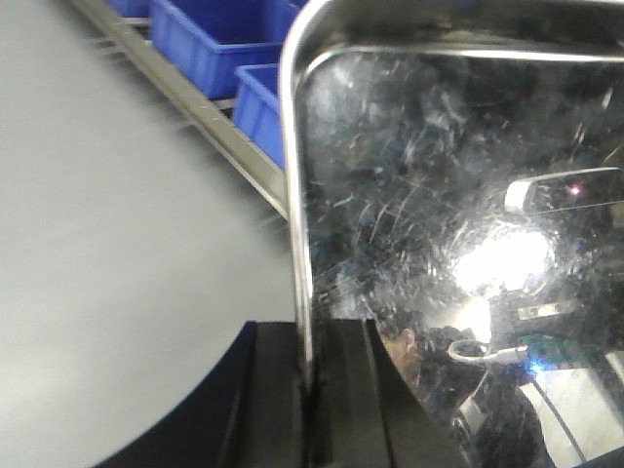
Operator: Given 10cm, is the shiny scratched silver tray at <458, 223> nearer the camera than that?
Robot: no
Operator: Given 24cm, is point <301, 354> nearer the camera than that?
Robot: yes
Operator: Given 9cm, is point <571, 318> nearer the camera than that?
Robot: no
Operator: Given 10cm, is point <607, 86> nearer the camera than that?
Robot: no
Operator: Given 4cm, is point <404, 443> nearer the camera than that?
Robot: no
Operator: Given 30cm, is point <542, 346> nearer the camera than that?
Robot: yes
